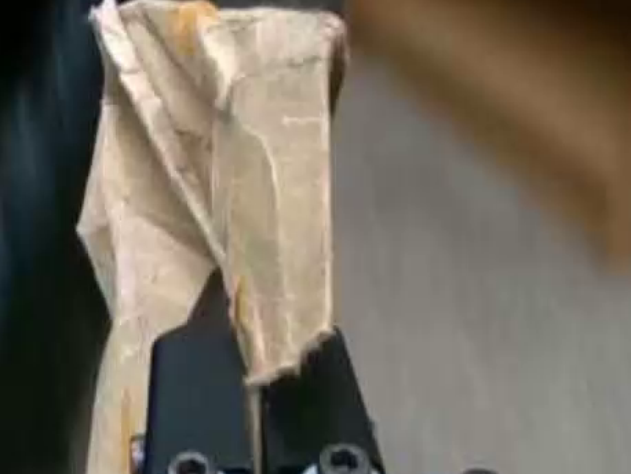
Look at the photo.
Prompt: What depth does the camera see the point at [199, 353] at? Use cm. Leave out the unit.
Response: 10.9

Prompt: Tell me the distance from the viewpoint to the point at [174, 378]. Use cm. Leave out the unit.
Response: 10.5

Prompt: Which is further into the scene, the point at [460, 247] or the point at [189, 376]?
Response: point at [460, 247]

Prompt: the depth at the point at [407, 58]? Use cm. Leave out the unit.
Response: 81.3

